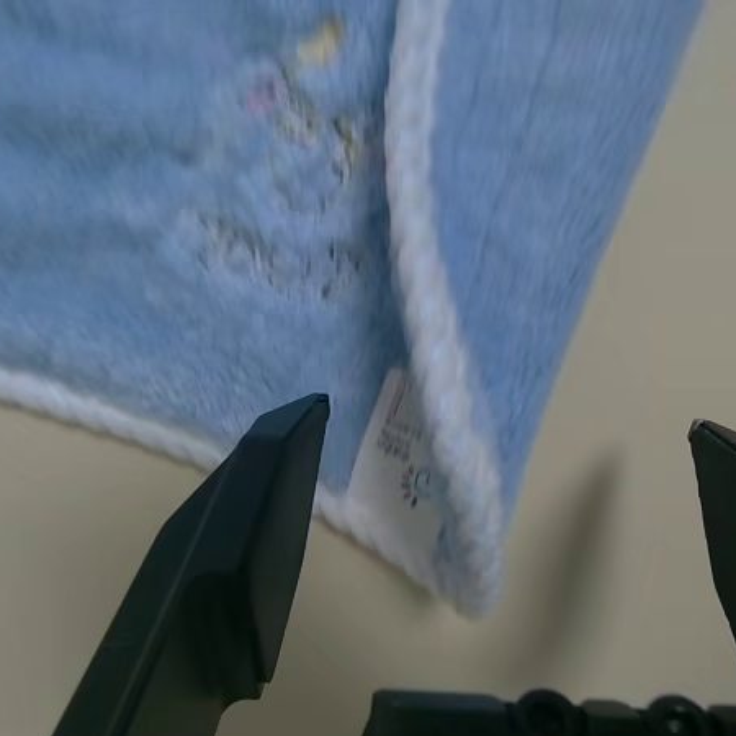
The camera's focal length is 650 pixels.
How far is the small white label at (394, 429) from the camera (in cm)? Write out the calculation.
Actual size ≈ 3.7 cm
Edge pixels: (394, 368), (394, 525)
Apparent size = 525 − 368 = 157 px
Distance from the camera = focal length × actual size ÷ apparent size = 650 × 3.7 ÷ 157 = 15.3 cm
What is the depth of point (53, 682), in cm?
17.0
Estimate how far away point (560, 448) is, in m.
0.159
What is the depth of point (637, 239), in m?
0.146
